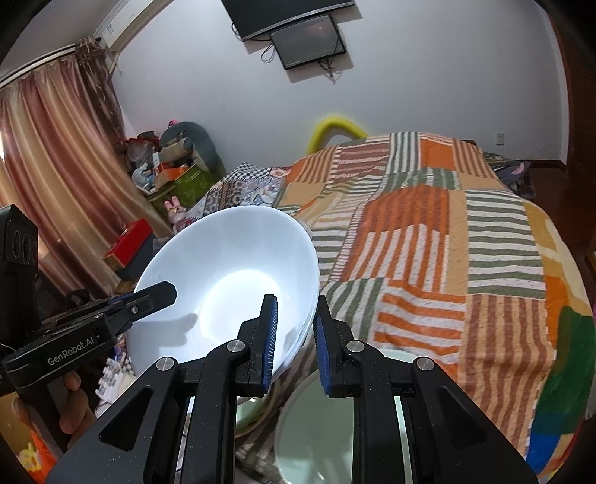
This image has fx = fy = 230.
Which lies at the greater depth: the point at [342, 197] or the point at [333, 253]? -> the point at [342, 197]
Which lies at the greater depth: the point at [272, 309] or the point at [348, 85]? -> the point at [348, 85]
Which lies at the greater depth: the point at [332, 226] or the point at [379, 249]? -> the point at [332, 226]
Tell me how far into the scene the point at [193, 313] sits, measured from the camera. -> 16.7 cm
